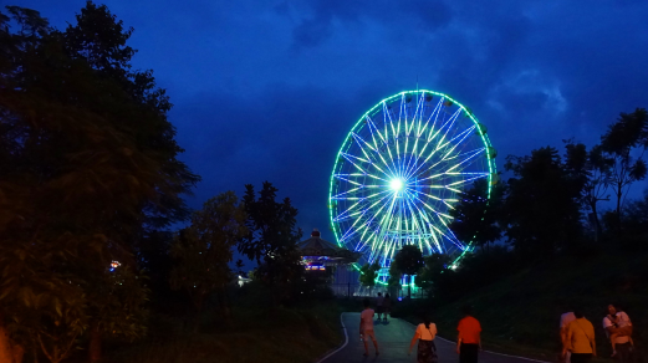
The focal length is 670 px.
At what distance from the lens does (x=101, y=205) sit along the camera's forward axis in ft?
35.2

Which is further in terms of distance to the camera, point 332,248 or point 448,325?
point 332,248

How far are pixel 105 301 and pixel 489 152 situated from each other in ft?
99.3

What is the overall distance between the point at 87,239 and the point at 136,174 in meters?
1.20

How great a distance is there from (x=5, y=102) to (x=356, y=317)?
34285 millimetres

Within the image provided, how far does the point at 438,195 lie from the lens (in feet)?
129

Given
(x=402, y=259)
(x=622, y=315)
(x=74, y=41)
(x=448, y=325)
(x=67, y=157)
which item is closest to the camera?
(x=67, y=157)

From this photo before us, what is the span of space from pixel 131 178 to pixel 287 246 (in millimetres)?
18594

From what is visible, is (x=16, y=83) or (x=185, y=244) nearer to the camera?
(x=16, y=83)

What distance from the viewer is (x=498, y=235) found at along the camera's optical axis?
55.0 metres

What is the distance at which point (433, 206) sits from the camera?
39391 millimetres

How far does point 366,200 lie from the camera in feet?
137

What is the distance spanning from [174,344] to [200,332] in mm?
4760

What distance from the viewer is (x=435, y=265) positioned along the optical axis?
50.6m

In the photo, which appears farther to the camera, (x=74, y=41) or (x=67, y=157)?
(x=74, y=41)

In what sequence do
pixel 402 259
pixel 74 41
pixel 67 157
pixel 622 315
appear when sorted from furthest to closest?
pixel 402 259 → pixel 74 41 → pixel 622 315 → pixel 67 157

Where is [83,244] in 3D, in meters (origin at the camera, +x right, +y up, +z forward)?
(-3.54, -0.93, 10.09)

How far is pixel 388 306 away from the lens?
115 ft

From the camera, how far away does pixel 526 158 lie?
4703 cm

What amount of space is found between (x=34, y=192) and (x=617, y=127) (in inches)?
1378

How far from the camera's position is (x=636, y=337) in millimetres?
19385

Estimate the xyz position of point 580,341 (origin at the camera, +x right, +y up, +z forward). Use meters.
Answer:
(4.15, -2.59, 10.52)

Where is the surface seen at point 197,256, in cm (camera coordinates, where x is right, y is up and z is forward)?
(-400, -239, 2137)
